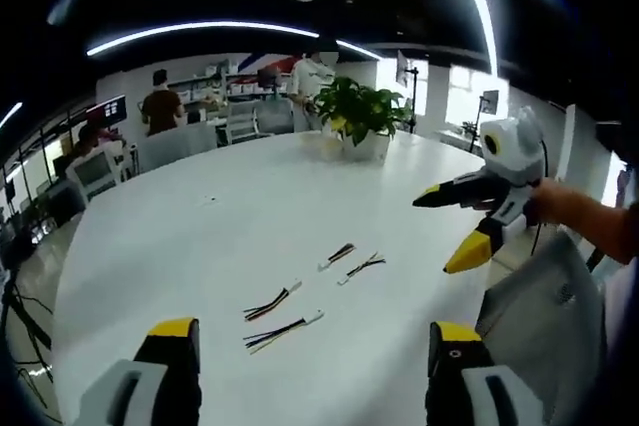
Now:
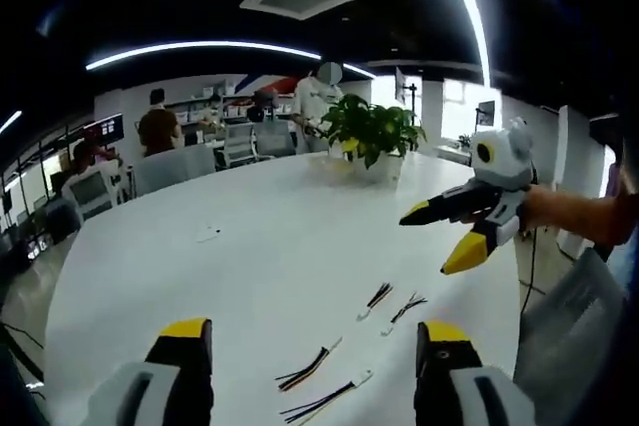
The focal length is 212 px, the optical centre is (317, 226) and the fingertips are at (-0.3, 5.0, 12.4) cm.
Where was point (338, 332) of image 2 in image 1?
[298, 276]
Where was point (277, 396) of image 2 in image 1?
[243, 324]
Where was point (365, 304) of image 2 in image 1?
[326, 258]
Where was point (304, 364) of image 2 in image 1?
[268, 301]
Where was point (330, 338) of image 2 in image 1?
[292, 282]
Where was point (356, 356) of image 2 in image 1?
[312, 298]
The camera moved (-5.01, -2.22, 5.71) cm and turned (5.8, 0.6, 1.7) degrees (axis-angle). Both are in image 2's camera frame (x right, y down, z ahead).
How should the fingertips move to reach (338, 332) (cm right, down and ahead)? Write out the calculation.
Same point in image 1: (298, 276)
Lens distortion: small
With the camera's turn undone = (298, 276) rotated by (-5.8, -0.6, -1.7) degrees = (297, 300)
Parallax in x = 297 - 338 = -41 px
Pixels from centre = 297 - 317 = -20 px
Depth = (focal length * move right - pixels from centre * move ahead) / parallax = (212 * (-5.01) - (-20) * 5.71) / (-41) = (-1062.12 - (-114.2)) / (-41) = -947.92 / (-41) = 23.1 cm
Right of the camera ~ 2.6 cm
Down from the camera ~ 12.7 cm
From the fingertips = (right, down, depth) - fingertips = (2.6, 12.7, 23.1) - (-0.3, 5.0, 12.4) = (2.9, 7.7, 10.7) cm
Between the fingers? no
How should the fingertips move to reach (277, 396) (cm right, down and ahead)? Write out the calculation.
Same point in image 1: (243, 324)
Lens distortion: too large to triangulate
Estimated depth ~ 15.7 cm
Right of the camera ~ -4.0 cm
Down from the camera ~ 16.9 cm
From the fingertips = (right, down, depth) - fingertips = (-4.0, 16.9, 15.7) - (-0.3, 5.0, 12.4) = (-3.7, 11.9, 3.3) cm
Between the fingers? no
